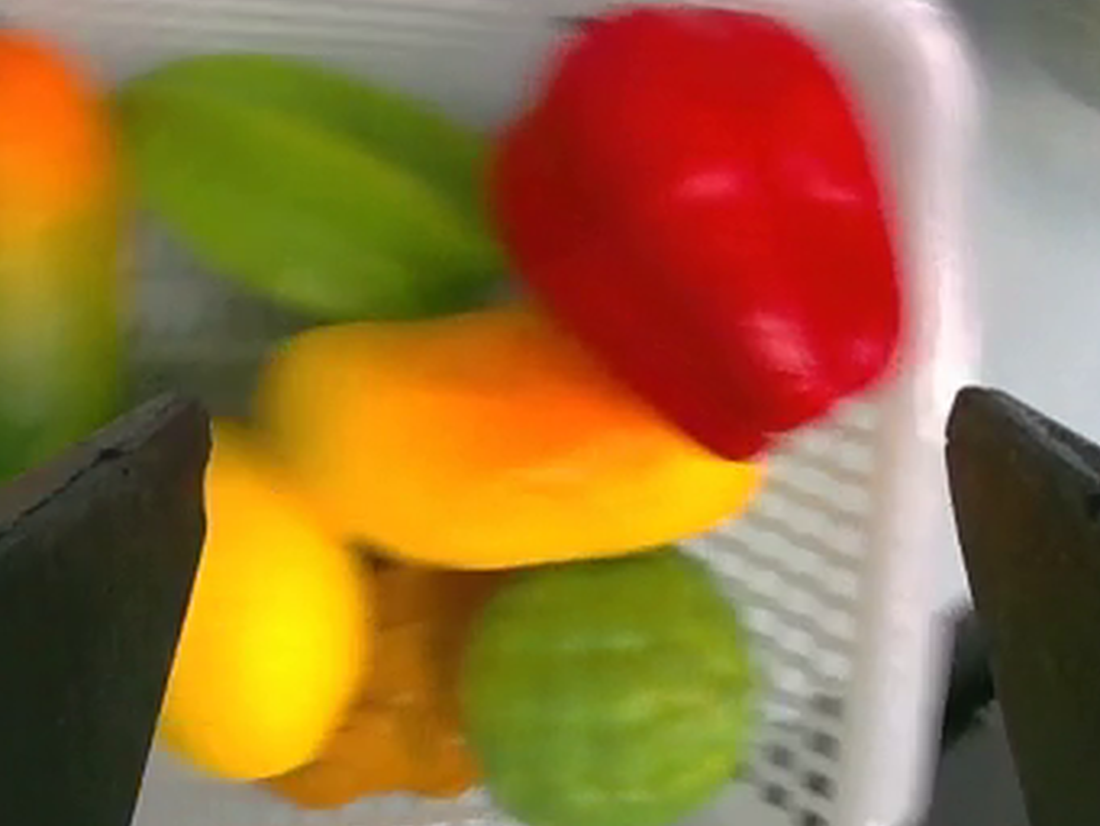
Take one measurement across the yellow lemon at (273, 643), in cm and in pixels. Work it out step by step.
True size ~ 6.8 cm
Edges: (249, 779), (300, 494)
Size in pixels = sqrt((300 - 249)**2 + (779 - 494)**2) = 290 px
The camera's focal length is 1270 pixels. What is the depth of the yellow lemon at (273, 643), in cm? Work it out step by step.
Distance = focal length * true size / size in pixels = 1270 * 6.8 / 290 = 29.8 cm
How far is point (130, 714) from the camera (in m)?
0.124
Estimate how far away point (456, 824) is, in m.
0.340
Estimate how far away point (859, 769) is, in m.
0.295
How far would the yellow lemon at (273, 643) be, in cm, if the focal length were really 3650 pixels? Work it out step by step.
Distance = focal length * true size / size in pixels = 3650 * 6.8 / 290 = 85.6 cm
